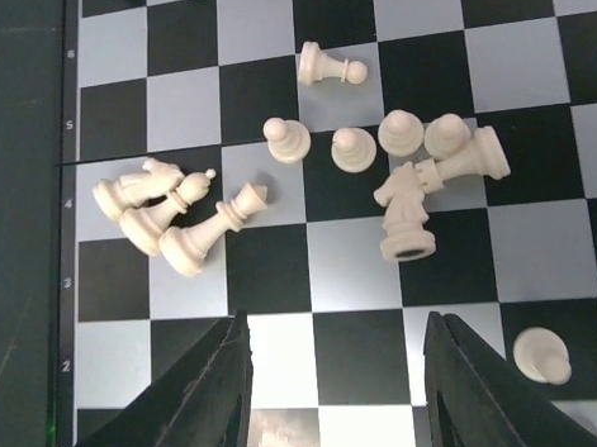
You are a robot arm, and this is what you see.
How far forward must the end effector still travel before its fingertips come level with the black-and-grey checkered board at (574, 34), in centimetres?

~10.4 cm

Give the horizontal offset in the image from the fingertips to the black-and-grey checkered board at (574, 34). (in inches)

3.2 in to the right

